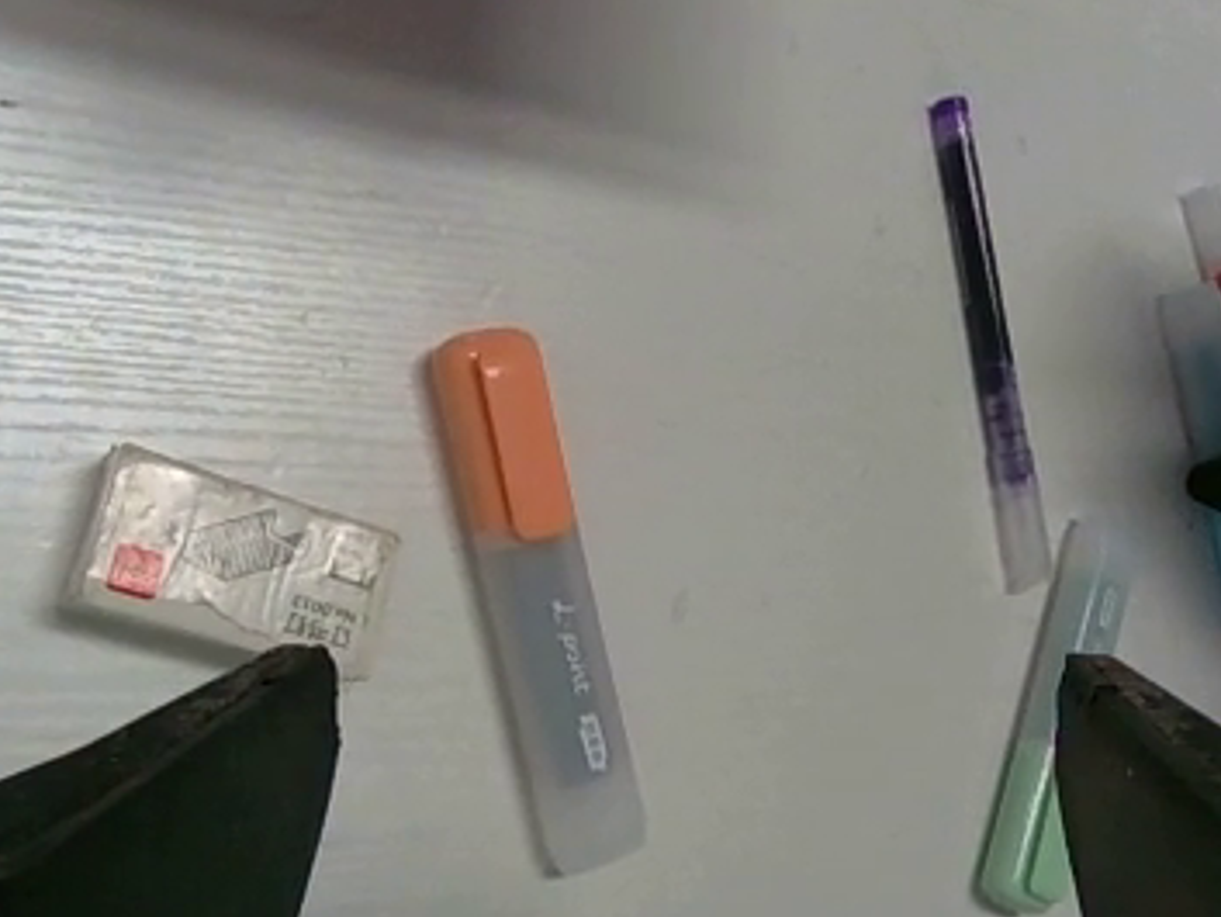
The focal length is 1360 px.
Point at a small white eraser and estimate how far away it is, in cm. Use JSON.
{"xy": [198, 551], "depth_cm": 24.4}
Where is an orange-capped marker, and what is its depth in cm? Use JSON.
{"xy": [492, 378], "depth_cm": 28.5}
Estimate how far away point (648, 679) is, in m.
0.320
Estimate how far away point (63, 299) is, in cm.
24.8
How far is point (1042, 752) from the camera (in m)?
0.388
